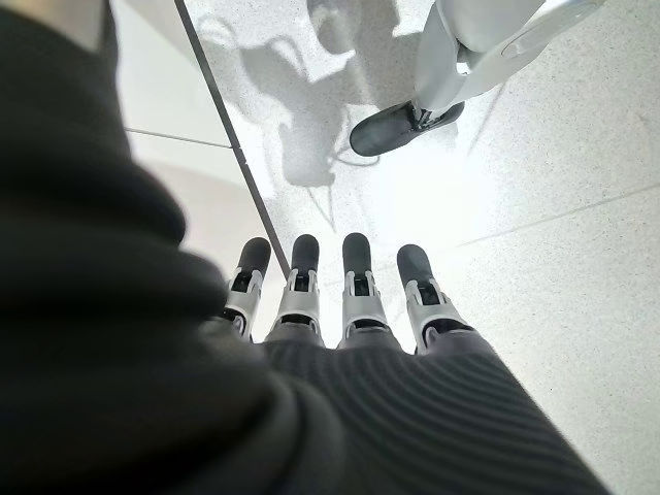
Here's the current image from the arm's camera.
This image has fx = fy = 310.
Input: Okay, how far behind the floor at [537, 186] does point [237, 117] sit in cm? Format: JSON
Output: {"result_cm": 8.1}
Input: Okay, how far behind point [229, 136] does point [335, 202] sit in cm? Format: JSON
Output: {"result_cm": 8.0}
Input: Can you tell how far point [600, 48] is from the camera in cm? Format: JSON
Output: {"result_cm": 41.3}
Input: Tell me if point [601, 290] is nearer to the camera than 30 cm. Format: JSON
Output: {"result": false}
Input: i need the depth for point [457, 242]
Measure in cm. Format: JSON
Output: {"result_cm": 51.7}
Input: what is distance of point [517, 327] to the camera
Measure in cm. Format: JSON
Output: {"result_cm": 51.8}
